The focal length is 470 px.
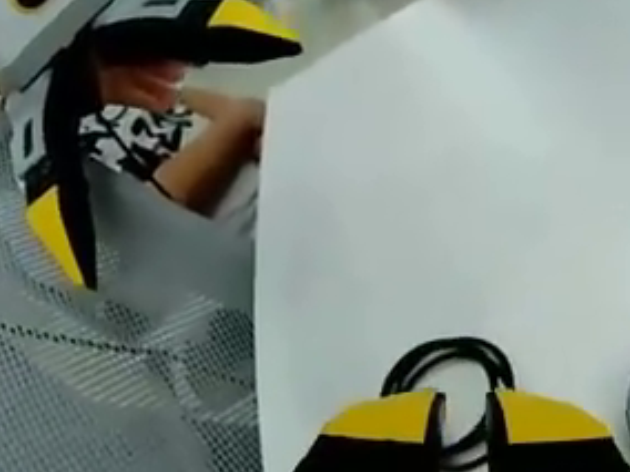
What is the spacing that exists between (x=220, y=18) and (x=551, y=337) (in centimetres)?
19.0

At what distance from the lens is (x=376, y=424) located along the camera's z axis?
0.091 meters

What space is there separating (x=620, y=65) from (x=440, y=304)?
0.525 ft

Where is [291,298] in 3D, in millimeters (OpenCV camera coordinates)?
(-13, 32, 247)

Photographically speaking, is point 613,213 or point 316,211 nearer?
point 613,213

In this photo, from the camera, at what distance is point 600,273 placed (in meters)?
0.144

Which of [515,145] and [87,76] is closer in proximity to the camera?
[515,145]

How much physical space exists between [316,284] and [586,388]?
0.473ft

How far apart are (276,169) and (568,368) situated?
266 millimetres

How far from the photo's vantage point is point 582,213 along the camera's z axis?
0.536 ft

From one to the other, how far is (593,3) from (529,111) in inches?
4.77

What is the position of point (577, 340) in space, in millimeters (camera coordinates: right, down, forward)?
(83, 38, 136)

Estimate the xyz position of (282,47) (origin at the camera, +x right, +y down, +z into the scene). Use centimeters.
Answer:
(-1.7, -7.9, 19.2)

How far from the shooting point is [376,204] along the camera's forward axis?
0.827 ft

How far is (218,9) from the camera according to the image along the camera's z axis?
0.201 metres

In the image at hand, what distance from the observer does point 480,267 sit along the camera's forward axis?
182 mm

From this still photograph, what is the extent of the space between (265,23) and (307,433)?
174mm

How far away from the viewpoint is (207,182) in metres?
0.676

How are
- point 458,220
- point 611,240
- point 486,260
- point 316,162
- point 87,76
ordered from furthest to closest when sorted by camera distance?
point 316,162 > point 87,76 > point 458,220 > point 486,260 > point 611,240

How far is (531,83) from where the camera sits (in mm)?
236

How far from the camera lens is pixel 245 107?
697mm

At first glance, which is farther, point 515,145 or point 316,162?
point 316,162

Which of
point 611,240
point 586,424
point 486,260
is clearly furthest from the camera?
point 486,260
